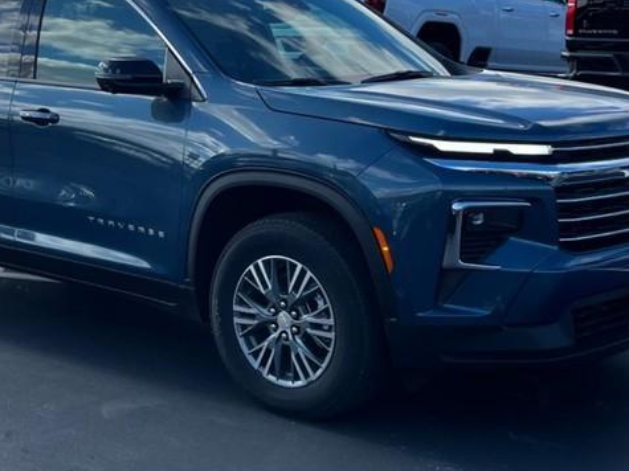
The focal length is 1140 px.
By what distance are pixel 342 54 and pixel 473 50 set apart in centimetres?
944

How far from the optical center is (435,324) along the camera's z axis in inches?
167

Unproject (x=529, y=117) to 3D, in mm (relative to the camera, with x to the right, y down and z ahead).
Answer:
(789, -438, 4258)

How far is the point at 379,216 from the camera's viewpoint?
4.24 m

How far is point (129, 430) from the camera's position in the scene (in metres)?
4.63

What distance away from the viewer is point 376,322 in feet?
14.5

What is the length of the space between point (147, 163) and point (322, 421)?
134 centimetres

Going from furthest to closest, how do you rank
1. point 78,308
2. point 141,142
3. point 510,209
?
1. point 78,308
2. point 141,142
3. point 510,209

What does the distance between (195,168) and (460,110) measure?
115cm

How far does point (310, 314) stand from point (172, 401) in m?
0.85

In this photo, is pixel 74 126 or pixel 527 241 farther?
pixel 74 126

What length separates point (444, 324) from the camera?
4221 millimetres

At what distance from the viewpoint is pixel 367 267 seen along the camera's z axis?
4.42 metres

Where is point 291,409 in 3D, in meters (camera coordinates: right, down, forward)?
(-0.09, 0.71, 4.69)

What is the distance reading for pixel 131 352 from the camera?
5.78 m

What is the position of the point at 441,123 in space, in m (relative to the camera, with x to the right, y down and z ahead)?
(0.46, -0.41, 4.21)

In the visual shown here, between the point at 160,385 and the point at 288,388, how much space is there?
0.81m

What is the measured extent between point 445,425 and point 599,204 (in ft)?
3.69

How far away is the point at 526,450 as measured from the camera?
4491mm

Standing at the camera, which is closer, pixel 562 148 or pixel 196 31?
pixel 562 148

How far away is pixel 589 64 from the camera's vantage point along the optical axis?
32.0ft

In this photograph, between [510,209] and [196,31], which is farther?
[196,31]

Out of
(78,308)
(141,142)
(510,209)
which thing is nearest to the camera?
(510,209)
